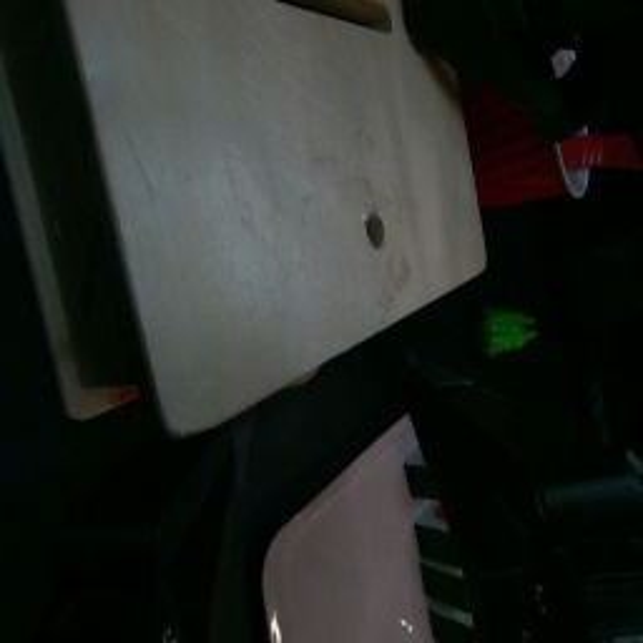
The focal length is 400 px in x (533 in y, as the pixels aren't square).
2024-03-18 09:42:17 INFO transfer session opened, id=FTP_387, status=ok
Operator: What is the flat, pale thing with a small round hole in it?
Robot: It looks like a light wooden board, perhaps a cutting board.
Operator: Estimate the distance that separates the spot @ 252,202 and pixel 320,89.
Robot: 1.4 inches.
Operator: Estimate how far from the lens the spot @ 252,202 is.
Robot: 3.4 inches.
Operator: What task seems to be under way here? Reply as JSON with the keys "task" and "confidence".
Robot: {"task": "unclear, possibly handling or moving household items", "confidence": "low"}
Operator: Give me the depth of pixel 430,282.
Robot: 5.1 inches.
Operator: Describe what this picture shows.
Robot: A dark, tilted view shows a pale board with a round hole, a pinkish smooth-surfaced item below it, and red and bright green objects off to the right.
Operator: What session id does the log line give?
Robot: FTP_387
